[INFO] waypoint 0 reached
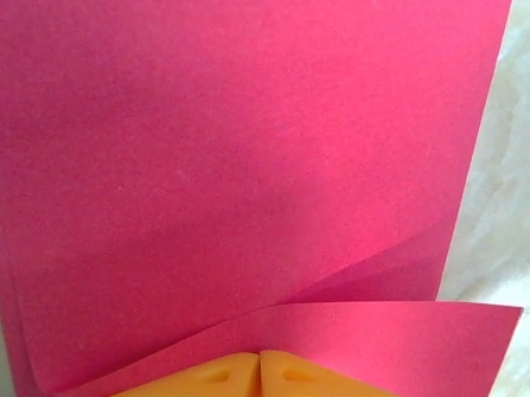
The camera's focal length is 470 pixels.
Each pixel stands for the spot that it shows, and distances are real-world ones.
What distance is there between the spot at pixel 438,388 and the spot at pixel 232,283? The estimated distance from the spot at pixel 232,283 to the spot at pixel 438,388 is 0.09 metres.
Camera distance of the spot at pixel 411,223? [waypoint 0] The scene depth at the spot at pixel 411,223 is 0.10 metres.
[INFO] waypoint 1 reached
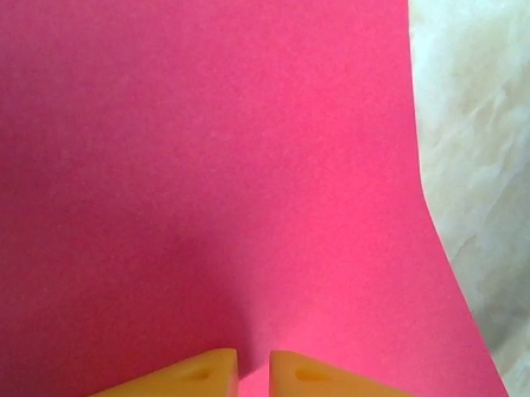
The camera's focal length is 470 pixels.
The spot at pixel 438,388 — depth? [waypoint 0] Relative to the camera, the spot at pixel 438,388 sits at a depth of 0.14 metres.
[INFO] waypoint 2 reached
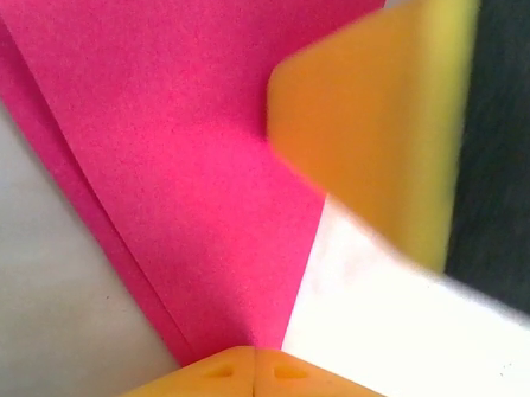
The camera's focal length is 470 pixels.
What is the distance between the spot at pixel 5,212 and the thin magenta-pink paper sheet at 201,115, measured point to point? Between the spot at pixel 5,212 and the thin magenta-pink paper sheet at 201,115, the distance is 0.03 metres.
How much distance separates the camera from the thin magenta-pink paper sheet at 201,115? Looking through the camera, the thin magenta-pink paper sheet at 201,115 is about 0.08 metres away.
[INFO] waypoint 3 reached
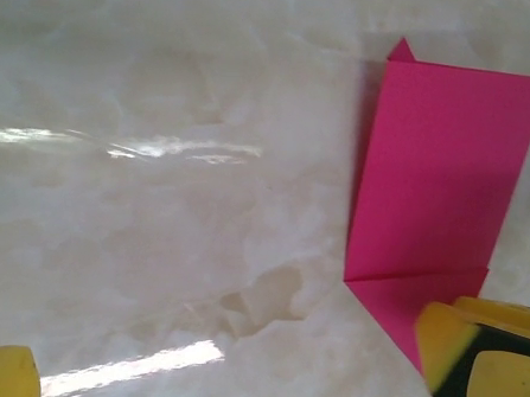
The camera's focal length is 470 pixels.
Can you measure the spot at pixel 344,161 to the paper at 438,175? The paper at 438,175 lies at a distance from the spot at pixel 344,161 of about 0.05 metres.
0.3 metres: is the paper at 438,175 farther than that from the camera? No.
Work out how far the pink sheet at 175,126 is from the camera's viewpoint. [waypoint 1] From the lens, the pink sheet at 175,126 is about 0.07 metres away.
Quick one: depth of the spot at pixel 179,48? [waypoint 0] The depth of the spot at pixel 179,48 is 0.06 metres.
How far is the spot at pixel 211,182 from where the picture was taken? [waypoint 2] Measured from the camera, the spot at pixel 211,182 is 0.08 metres away.
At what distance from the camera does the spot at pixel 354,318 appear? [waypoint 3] In camera coordinates, the spot at pixel 354,318 has a depth of 0.22 metres.
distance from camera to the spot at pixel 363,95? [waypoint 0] The image puts the spot at pixel 363,95 at a depth of 0.08 metres.
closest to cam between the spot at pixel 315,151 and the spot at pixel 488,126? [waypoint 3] Of the spot at pixel 315,151 and the spot at pixel 488,126, the shallower in depth is the spot at pixel 315,151.
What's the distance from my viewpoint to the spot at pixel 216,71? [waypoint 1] The spot at pixel 216,71 sits 0.07 metres from the camera.
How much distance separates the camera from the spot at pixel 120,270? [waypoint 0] The camera sees the spot at pixel 120,270 at a depth of 0.07 metres.
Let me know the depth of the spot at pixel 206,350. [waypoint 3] The camera sees the spot at pixel 206,350 at a depth of 0.18 metres.
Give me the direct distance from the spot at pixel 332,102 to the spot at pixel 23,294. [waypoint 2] In the real scene, the spot at pixel 332,102 and the spot at pixel 23,294 are separated by 0.05 metres, point to point.
